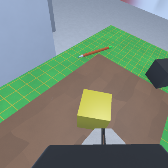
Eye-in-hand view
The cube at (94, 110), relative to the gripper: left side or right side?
Should be left.

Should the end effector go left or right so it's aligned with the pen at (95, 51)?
Pretty sure it's left.

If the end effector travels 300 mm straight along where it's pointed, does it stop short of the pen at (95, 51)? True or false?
False.

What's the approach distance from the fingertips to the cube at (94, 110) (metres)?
Approximately 0.03 m.

